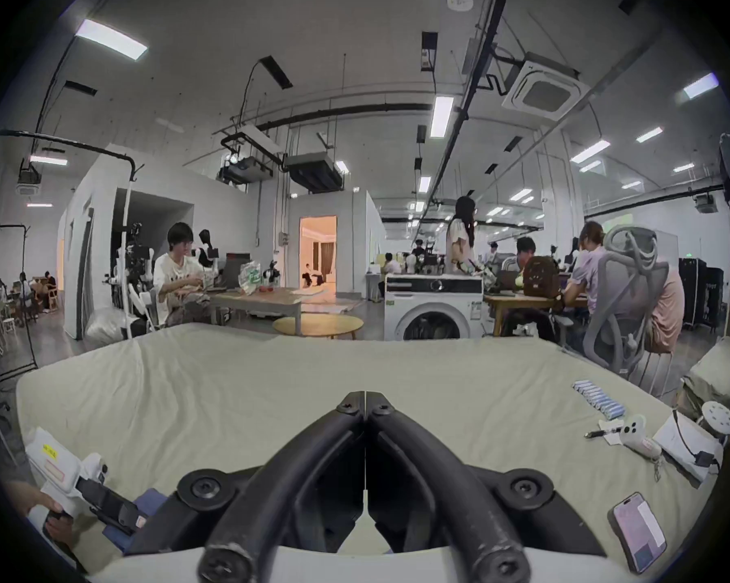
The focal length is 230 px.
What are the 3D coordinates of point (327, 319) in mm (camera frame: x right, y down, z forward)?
(-336, 249, 2027)

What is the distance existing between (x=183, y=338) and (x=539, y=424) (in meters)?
1.311

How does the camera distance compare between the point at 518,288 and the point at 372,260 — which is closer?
the point at 518,288

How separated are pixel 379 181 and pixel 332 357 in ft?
24.118

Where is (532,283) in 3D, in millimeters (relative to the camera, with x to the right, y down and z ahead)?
(1034, -52, 1188)

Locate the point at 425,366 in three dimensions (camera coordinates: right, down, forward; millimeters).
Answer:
(199, 247, 723)

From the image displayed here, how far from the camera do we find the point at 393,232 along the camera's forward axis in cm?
737.3

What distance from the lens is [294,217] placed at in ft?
20.557

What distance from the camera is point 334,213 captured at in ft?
20.205

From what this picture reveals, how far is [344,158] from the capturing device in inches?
257.67

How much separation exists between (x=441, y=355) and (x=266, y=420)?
0.648m

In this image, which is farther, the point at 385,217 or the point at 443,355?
the point at 385,217

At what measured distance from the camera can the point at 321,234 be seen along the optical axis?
6.286m

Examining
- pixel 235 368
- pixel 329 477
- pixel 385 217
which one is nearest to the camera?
pixel 329 477

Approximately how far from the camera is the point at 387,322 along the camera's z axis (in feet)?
4.406

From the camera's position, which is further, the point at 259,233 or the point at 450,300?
the point at 259,233

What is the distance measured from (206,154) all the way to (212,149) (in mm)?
213

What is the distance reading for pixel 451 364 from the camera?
72.2 cm

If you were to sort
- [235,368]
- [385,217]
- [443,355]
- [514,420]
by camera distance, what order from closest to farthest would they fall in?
[514,420] → [235,368] → [443,355] → [385,217]

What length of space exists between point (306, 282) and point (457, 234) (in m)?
5.175

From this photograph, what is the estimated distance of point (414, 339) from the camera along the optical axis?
4.555 feet

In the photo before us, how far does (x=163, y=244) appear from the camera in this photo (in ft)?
12.949

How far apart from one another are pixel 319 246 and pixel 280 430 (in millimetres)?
6220
